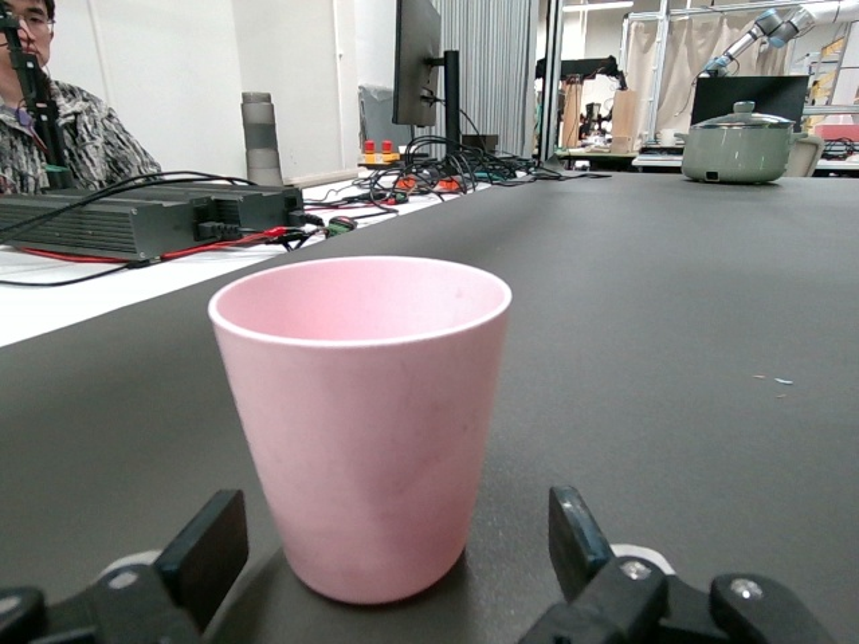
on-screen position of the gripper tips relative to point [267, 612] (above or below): above
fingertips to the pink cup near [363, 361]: 8.2 centimetres
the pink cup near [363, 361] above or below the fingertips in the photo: above
